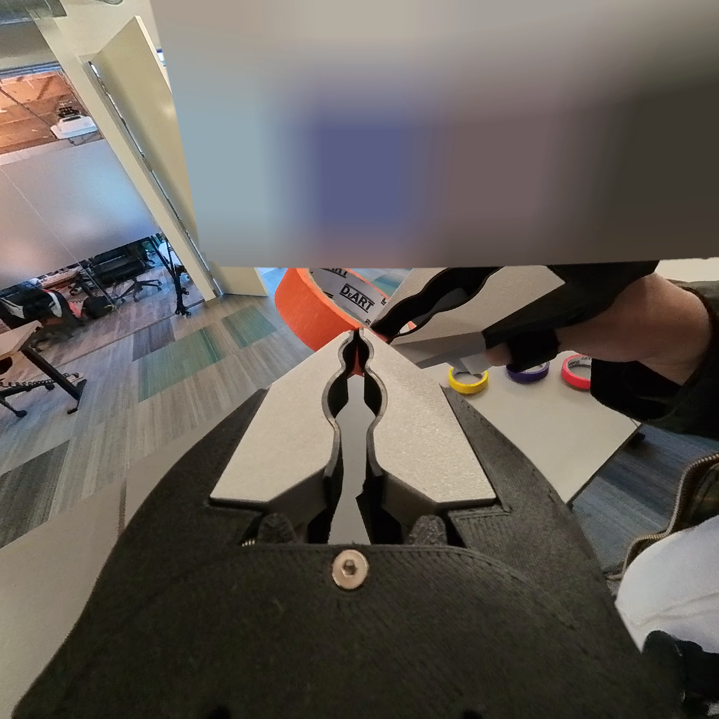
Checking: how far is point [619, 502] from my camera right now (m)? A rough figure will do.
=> 1.14 m
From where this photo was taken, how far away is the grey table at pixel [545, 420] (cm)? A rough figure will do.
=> 65 cm
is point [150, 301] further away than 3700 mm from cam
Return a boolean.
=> True
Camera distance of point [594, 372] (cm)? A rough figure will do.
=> 25 cm
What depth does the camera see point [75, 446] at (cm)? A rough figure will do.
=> 228 cm
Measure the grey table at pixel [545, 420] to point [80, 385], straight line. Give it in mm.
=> 3935 mm
